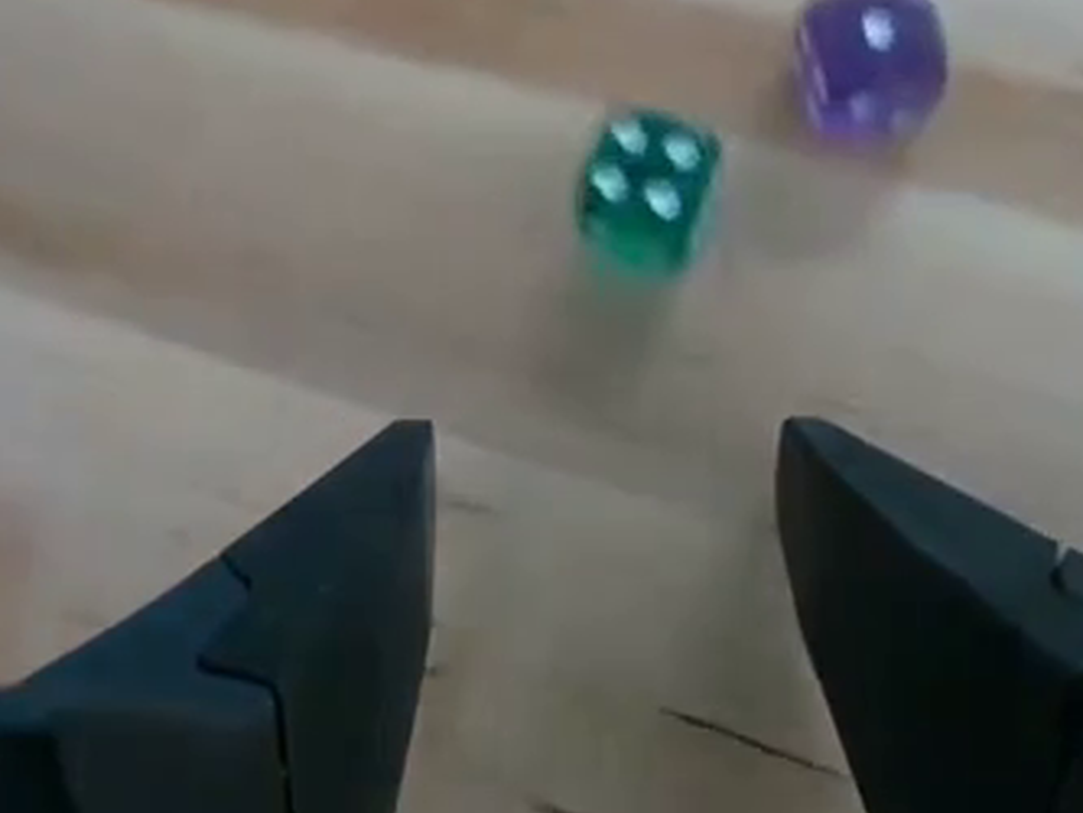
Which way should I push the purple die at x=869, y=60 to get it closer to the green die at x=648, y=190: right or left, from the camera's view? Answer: left
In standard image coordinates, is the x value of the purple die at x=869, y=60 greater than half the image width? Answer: yes
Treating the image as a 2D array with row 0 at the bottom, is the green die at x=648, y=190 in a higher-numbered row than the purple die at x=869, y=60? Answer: no
